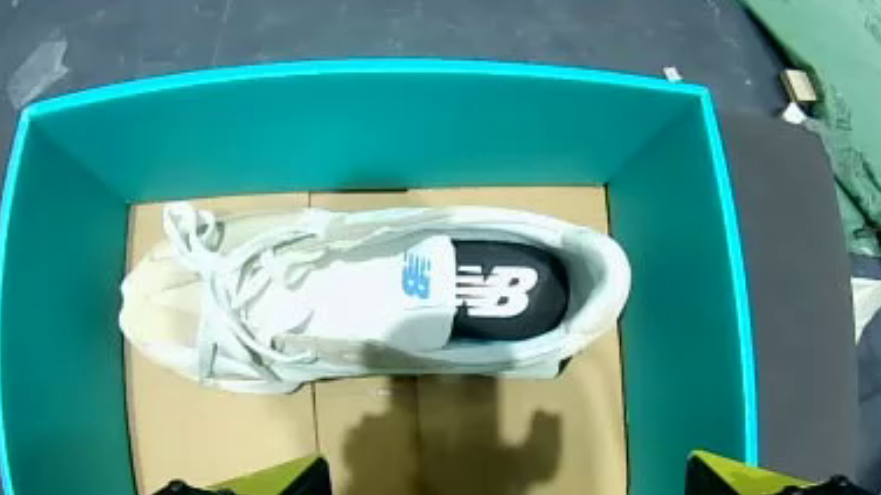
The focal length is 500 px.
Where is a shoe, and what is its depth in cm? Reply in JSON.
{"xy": [276, 302], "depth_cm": 21.2}
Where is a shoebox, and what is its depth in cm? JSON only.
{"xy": [468, 482], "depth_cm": 30.5}
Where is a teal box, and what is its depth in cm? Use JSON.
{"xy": [361, 122], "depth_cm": 23.7}
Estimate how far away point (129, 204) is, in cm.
27.8
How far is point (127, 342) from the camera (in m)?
0.267
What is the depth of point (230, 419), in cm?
27.8
